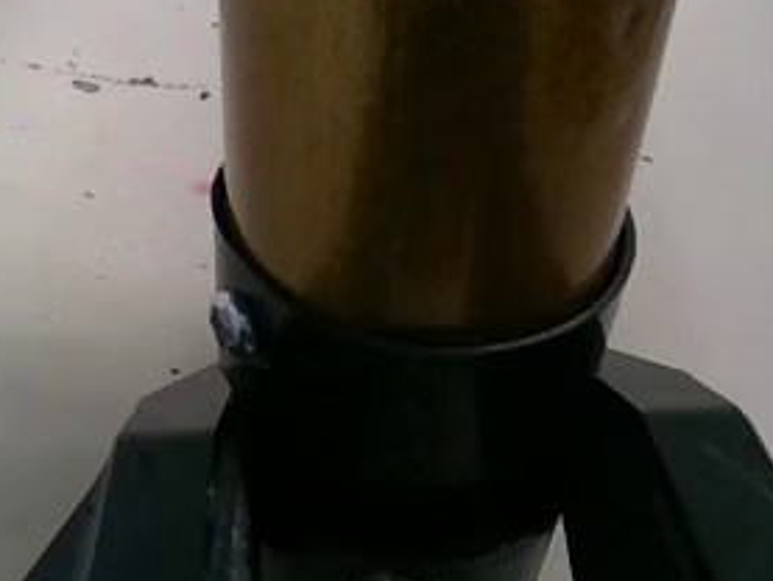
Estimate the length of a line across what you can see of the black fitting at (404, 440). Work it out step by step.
Real size ~ 2.6 cm
Opposite edges: (227, 421), (577, 459)
Size in the image = sqrt((577 - 227)**2 + (459 - 421)**2) = 352 px
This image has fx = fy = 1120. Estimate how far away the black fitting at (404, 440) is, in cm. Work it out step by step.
Depth = focal length * real size / size in the image = 1120 * 2.6 / 352 = 8.3 cm
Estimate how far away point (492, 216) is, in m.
0.07
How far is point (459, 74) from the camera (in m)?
0.06
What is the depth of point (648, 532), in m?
0.07
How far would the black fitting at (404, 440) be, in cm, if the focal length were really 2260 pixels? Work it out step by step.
Depth = focal length * real size / size in the image = 2260 * 2.6 / 352 = 16.7 cm
